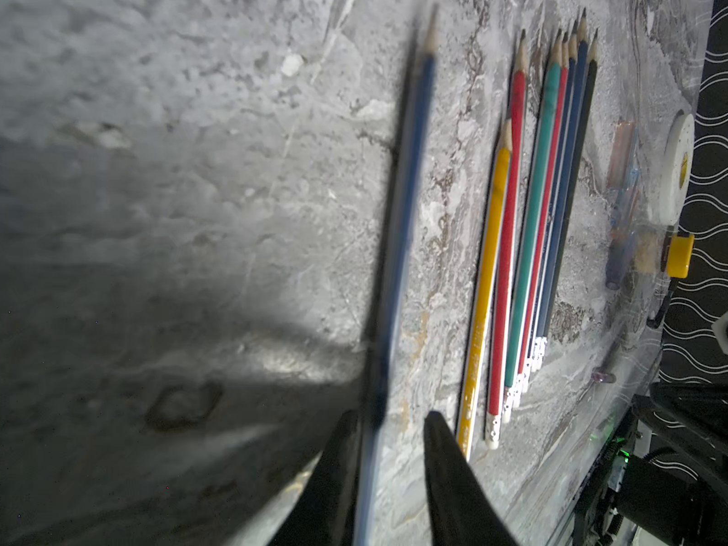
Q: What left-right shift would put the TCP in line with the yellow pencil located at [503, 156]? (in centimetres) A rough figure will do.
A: 5cm to the right
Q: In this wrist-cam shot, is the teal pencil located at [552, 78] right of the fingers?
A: Yes
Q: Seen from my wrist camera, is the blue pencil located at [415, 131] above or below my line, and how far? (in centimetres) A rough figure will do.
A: 8cm up
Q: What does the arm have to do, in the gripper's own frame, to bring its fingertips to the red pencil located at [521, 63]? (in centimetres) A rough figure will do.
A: 5cm to the right, then 10cm up, then 9cm forward
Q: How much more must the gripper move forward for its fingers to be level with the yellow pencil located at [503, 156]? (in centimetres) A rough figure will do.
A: 7cm
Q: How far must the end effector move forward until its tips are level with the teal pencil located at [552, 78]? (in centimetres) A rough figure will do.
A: 11cm
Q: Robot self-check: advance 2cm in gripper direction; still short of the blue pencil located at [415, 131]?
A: Yes
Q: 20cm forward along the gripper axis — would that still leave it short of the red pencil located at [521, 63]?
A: No
